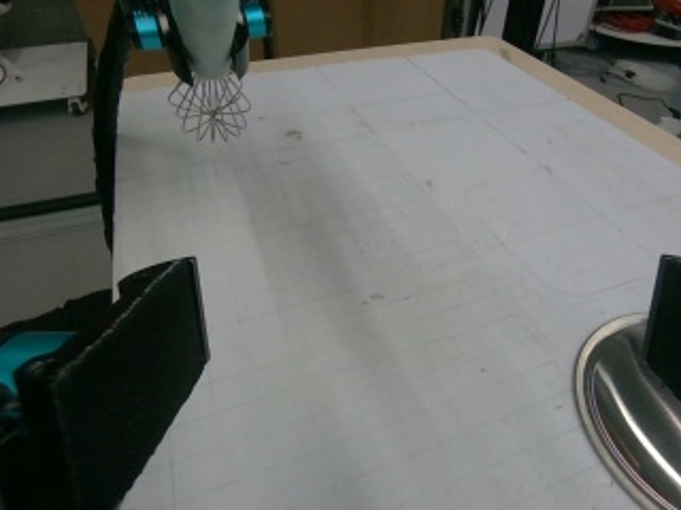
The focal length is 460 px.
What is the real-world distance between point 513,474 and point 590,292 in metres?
0.148

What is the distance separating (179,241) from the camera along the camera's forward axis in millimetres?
357

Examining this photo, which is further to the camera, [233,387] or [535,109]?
[535,109]

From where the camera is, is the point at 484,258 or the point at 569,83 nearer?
the point at 484,258

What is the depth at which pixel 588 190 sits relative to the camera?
15.54 inches

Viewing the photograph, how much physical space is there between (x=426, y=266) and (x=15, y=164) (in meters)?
1.758

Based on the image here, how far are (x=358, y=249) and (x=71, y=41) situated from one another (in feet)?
8.457

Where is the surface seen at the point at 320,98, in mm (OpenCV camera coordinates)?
(-23, -183, 544)

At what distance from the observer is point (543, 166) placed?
42.6 centimetres

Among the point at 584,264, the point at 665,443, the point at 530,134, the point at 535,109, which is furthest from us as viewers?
the point at 535,109

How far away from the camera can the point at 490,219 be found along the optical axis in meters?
0.367

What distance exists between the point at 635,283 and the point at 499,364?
0.130 m

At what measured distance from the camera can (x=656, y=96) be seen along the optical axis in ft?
6.717

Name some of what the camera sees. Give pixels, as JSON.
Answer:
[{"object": "whisk wires", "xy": [211, 109]}]

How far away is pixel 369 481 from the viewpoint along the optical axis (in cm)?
22.0

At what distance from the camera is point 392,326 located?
289 millimetres

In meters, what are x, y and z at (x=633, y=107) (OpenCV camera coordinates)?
(1.313, -0.665, 1.969)

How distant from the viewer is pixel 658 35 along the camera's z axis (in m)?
2.307
